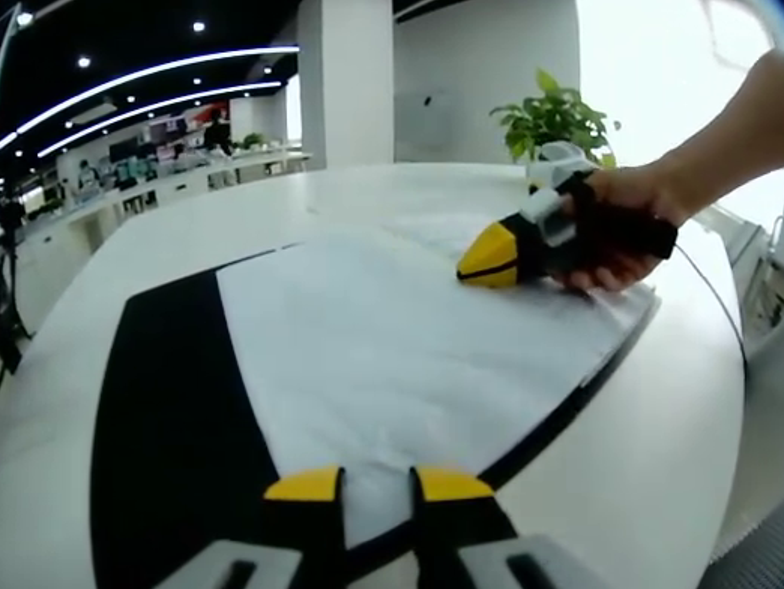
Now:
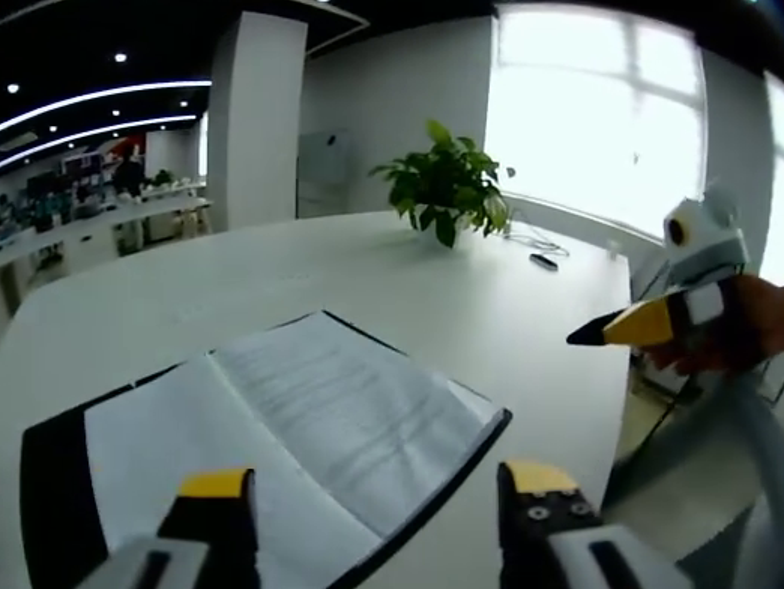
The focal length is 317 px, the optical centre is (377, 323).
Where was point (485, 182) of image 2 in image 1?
[595, 132]
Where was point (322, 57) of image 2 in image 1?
[409, 21]
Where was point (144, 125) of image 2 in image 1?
[228, 92]
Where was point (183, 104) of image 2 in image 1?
[267, 71]
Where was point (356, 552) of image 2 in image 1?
[579, 370]
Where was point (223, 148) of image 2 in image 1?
[318, 104]
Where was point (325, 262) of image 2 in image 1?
[454, 186]
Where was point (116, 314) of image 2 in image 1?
[243, 214]
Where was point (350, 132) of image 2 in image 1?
[447, 94]
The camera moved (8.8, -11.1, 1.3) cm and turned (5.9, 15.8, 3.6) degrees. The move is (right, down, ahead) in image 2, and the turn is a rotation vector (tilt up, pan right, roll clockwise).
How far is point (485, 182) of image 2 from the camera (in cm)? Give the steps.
Same point in image 1: (595, 132)
Lens distortion: too large to triangulate
Estimated depth ≈ 80.7 cm
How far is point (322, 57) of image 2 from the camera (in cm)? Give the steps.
Same point in image 1: (409, 21)
Lens distortion: too large to triangulate
Estimated depth ≈ 289.9 cm
